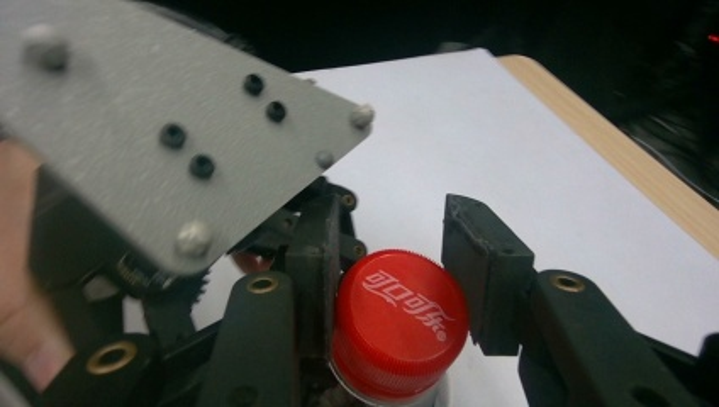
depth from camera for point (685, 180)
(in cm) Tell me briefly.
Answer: The distance from the camera to point (685, 180) is 131.2 centimeters.
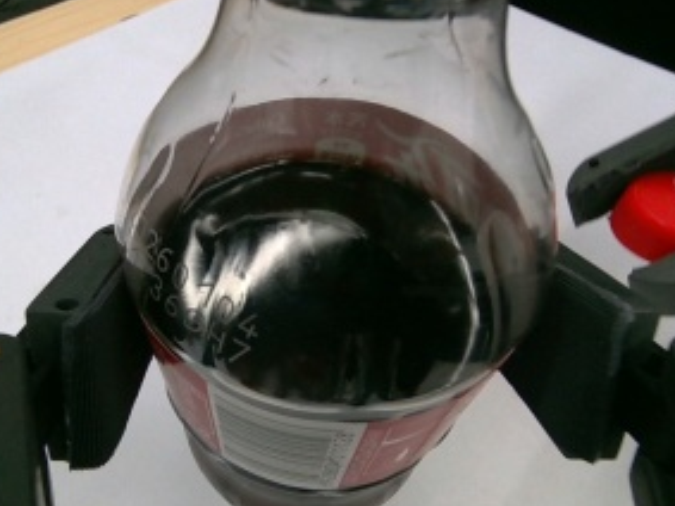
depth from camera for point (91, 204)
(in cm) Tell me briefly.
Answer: The distance from the camera to point (91, 204) is 27.8 centimeters.
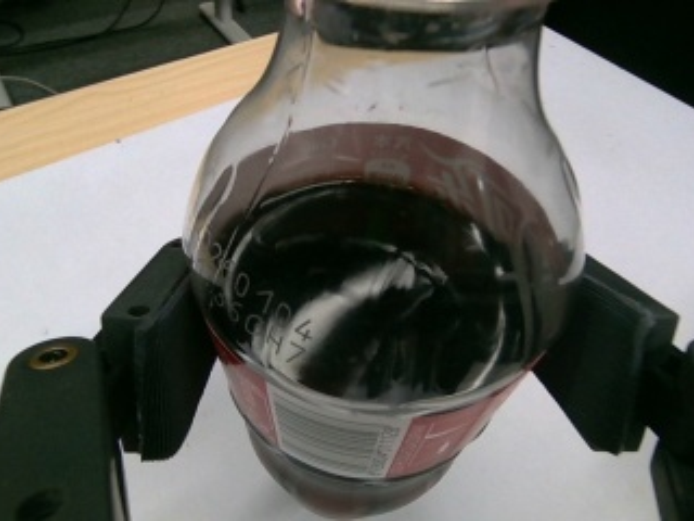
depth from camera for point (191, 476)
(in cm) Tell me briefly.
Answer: The distance from the camera to point (191, 476) is 18.0 centimeters.
